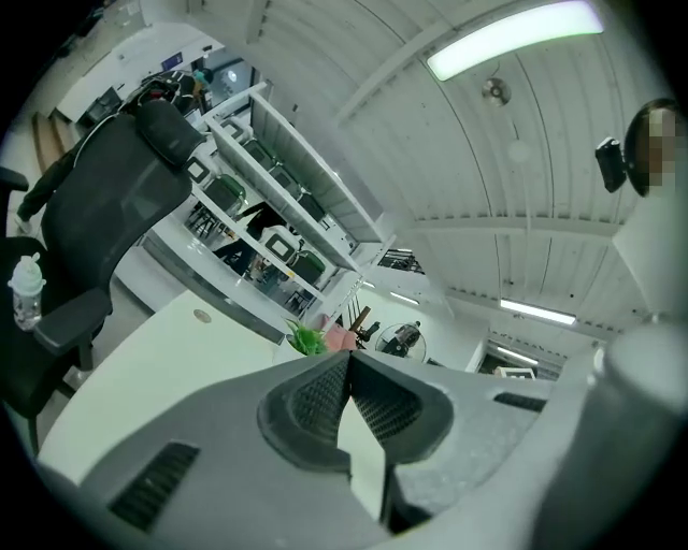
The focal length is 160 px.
How far does the camera sit from the plant seen at (306, 341)?
1. 5.0 ft
2. 0.7 ft
3. 2.6 ft
4. 1.4 ft
4
I want the depth gap: how far behind the point at (348, 148) is the point at (386, 291)?
1. 13.8 ft
2. 26.0 ft
1
Compared to the point at (284, 213), how much farther from the lens is the point at (489, 291)?
1. 6.7 ft
2. 3.2 ft
2
Estimate depth: the point at (490, 341).
1. 12.2 ft
2. 36.4 ft
3. 21.1 ft
1
